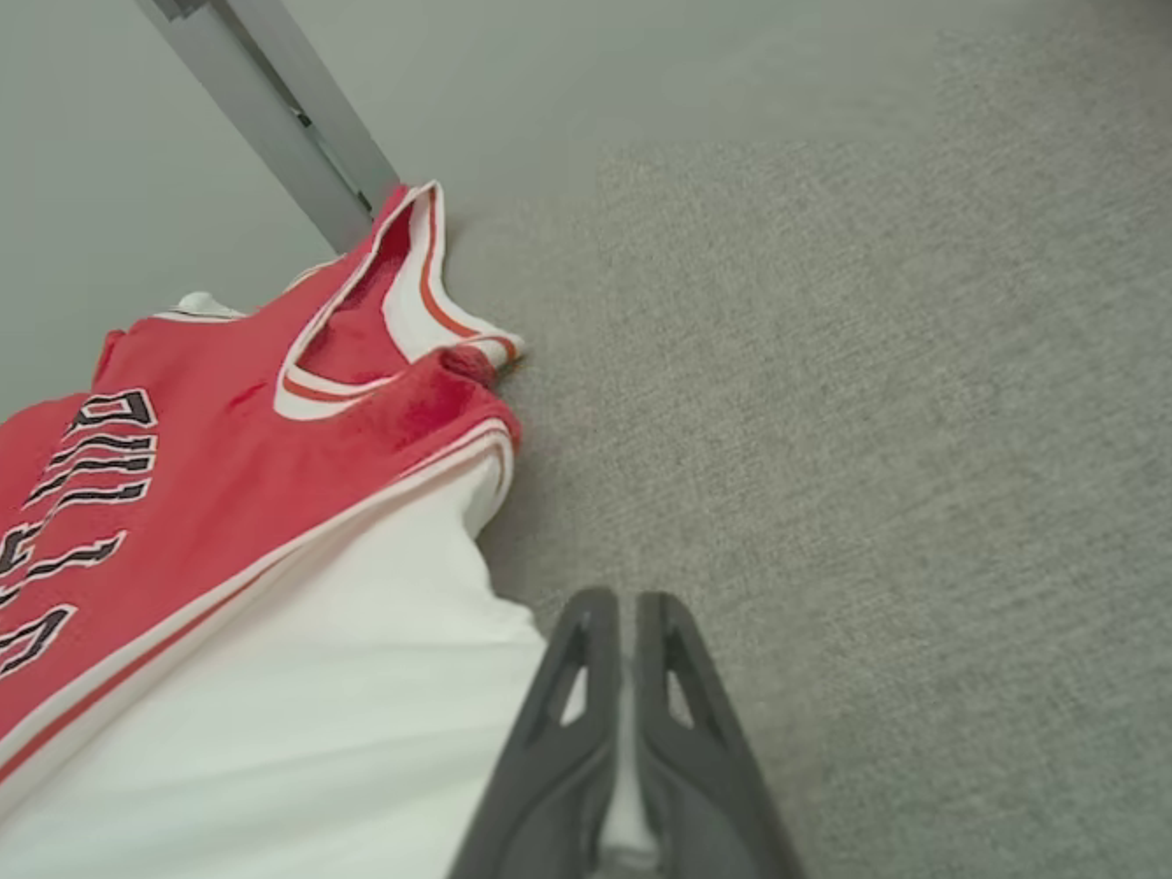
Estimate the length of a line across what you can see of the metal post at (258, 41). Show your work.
Physical span ≈ 8.1 cm
Edge pixels: (203, 87), (292, 15)
Span in pixels = √((292 - 203)² + (87 - 15)²) = 114 px
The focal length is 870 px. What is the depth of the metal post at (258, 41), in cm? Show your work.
Distance from the camera = focal length × physical span / span in pixels = 870 × 8.1 / 114 = 61.8 cm
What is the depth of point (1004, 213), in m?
0.182
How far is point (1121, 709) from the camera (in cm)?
11.3
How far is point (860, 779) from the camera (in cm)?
12.4
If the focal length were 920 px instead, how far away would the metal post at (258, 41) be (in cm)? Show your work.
Distance from the camera = focal length × physical span / span in pixels = 920 × 8.1 / 114 = 65.4 cm
